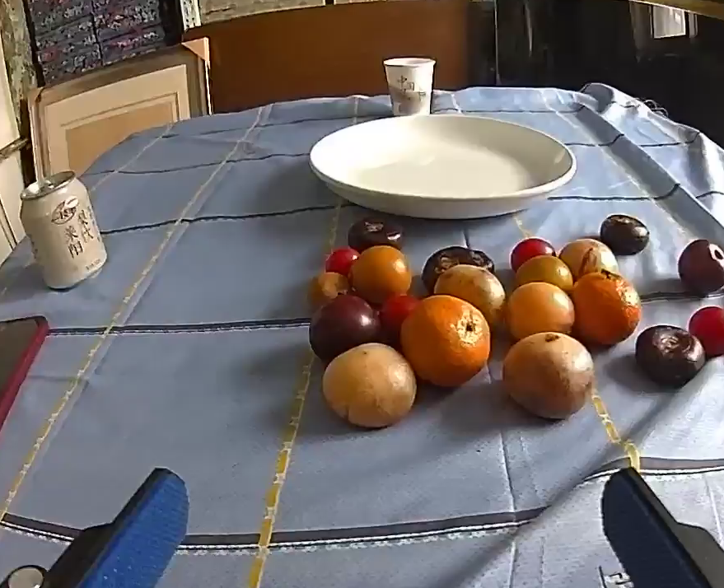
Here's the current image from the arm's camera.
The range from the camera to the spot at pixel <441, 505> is 0.191 m.
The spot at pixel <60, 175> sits 0.383 m from the camera.
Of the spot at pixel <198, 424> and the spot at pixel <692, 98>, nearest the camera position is the spot at pixel <198, 424>.
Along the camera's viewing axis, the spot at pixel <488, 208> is 0.388 m out.
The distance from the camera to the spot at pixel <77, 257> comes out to 0.385 m.
